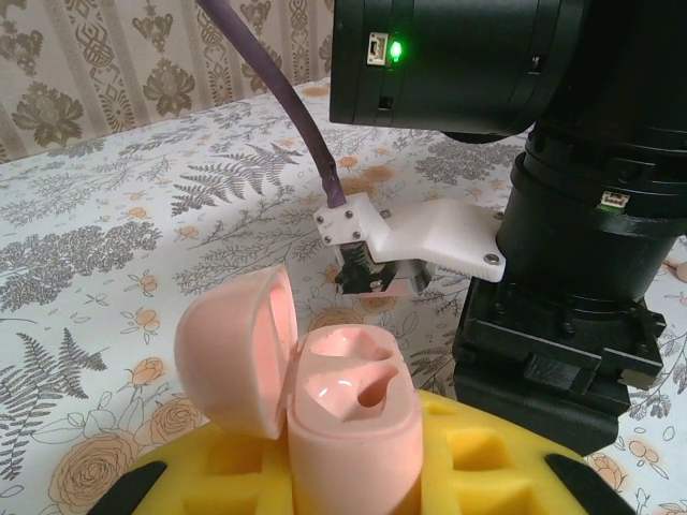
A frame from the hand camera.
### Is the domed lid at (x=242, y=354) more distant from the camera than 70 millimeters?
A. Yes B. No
B.

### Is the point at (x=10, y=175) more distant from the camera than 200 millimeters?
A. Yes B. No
A.

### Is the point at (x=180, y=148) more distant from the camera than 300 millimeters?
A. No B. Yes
B.

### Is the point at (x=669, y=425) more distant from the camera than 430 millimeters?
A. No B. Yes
A.

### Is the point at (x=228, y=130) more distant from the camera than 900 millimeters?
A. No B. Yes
A.

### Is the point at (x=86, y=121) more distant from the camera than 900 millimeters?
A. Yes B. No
B.

